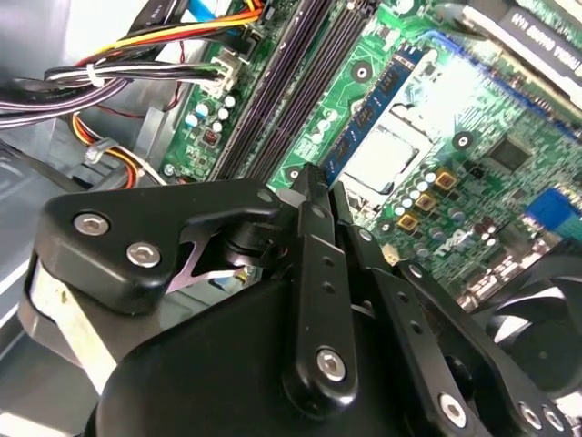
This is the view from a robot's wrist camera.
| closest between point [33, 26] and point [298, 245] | point [298, 245] |
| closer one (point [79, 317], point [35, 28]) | point [79, 317] |
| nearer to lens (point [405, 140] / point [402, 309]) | point [402, 309] |
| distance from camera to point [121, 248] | 7.2 cm |
